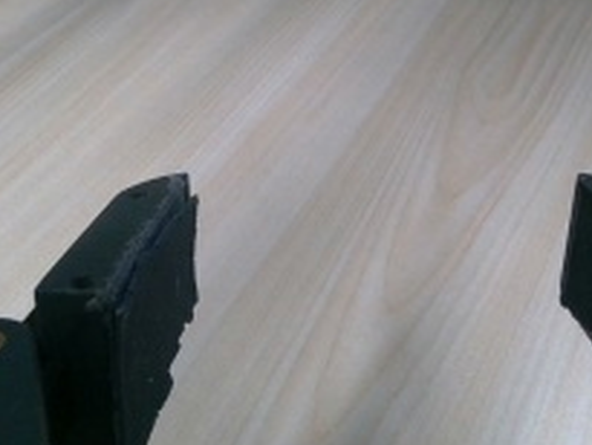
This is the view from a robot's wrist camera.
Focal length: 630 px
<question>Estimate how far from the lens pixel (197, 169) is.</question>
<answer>about 20.1 centimetres</answer>
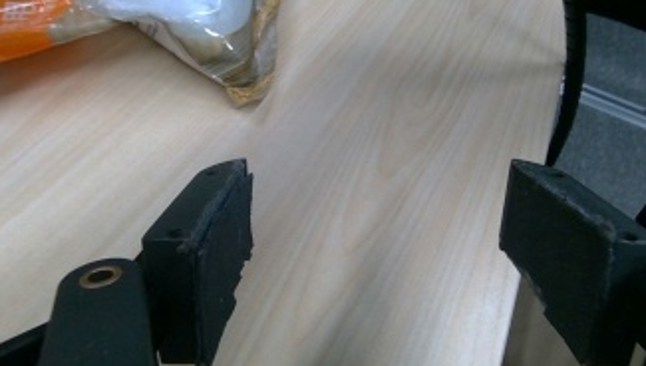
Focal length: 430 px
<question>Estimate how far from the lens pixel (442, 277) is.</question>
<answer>about 17.4 centimetres</answer>
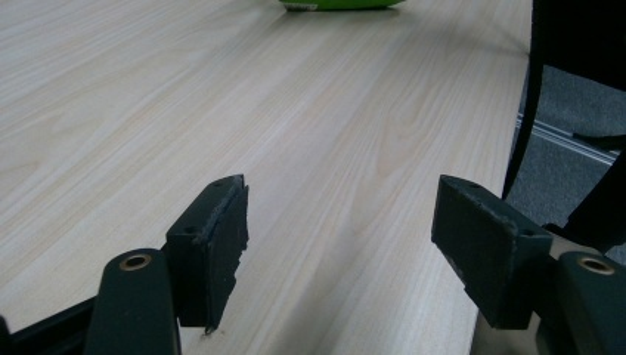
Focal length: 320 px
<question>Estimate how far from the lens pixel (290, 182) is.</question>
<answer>about 18.4 centimetres</answer>
